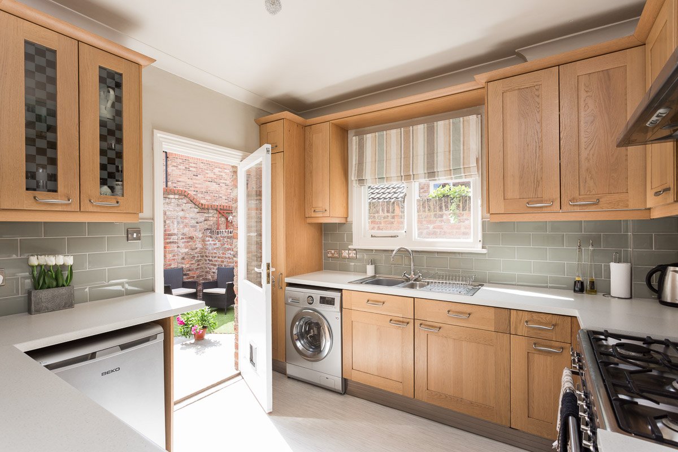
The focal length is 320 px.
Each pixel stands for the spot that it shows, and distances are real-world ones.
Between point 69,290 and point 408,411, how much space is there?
2.53m

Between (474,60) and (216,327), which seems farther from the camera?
(216,327)

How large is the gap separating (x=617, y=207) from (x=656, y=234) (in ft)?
1.57

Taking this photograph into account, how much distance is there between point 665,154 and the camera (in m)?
1.55

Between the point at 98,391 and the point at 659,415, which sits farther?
the point at 98,391

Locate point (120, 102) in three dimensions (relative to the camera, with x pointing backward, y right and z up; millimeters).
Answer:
(-2043, -1375, 777)

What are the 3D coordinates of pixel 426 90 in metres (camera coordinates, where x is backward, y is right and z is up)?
(-3.04, 0.82, 1.28)

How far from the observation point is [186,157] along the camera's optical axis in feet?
21.7

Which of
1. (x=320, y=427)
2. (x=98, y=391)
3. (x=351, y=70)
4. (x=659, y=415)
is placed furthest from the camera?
(x=351, y=70)

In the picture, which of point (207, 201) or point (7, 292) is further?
point (207, 201)

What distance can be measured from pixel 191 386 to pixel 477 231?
2928 mm

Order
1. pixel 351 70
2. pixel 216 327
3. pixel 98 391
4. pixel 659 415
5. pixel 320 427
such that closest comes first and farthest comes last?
pixel 659 415 < pixel 98 391 < pixel 320 427 < pixel 351 70 < pixel 216 327

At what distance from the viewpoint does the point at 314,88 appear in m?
3.22

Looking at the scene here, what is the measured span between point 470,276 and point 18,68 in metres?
3.28

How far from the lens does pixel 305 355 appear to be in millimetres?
3037

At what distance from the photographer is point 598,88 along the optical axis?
205cm

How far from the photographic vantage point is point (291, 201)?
3320 mm

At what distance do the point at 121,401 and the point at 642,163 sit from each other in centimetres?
323

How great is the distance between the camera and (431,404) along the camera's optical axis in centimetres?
249

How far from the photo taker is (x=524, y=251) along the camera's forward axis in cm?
262

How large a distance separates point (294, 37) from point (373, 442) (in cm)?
289

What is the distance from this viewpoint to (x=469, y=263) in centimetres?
288

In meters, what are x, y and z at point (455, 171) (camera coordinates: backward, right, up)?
(-2.89, 1.04, 0.49)
